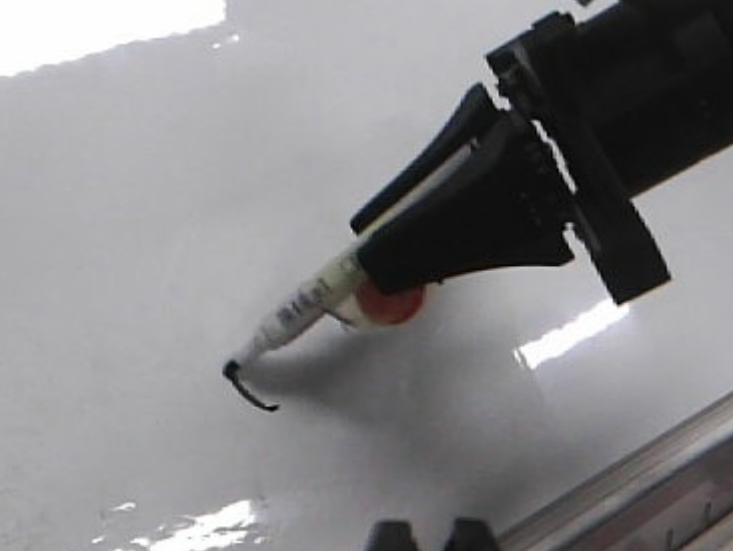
Prompt: Which is more close to camera, the spot at column 479, row 373 or the spot at column 159, row 331?
Response: The spot at column 159, row 331, by the look of it.

Prompt: Judging by depth only, is the spot at column 637, row 399 nearer to the viewer than the spot at column 389, row 227? (Y/N)
Response: N

Prompt: What is the Euclidean distance between the spot at column 637, row 399 and the spot at column 309, row 333 in centimeters?
Response: Close to 17.6 cm.

Prompt: closest to cam between the spot at column 511, row 547 and the spot at column 23, row 253?
Response: Should be the spot at column 23, row 253.

Prompt: Are the camera and the spot at column 309, row 333 separated by more than 20 cm? (Y/N)
Response: Y

Prompt: If you stretched a string from the spot at column 159, row 331 straight to the spot at column 511, row 547, how long would it be in centimeters?
Response: My estimate is 17.3 cm.

Prompt: What is the direct line distance between the spot at column 479, row 373 and the spot at column 23, row 253 in centimeters?
Response: About 19.4 cm.

